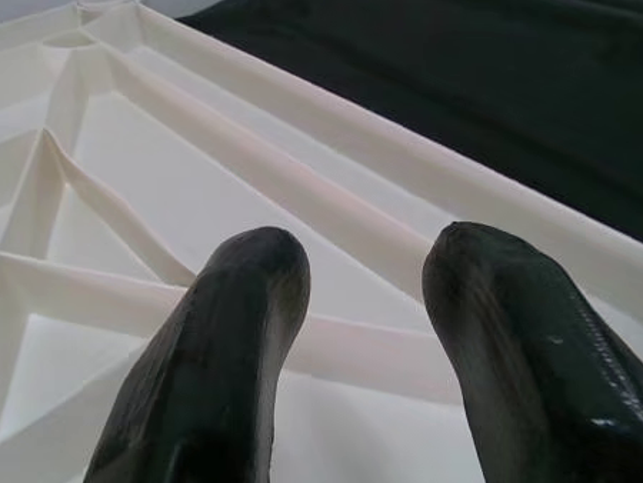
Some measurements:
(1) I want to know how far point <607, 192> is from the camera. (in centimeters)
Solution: About 25.8 centimeters.
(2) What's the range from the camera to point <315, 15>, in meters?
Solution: About 0.427 meters.
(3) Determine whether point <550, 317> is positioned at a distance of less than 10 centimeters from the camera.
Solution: Yep.
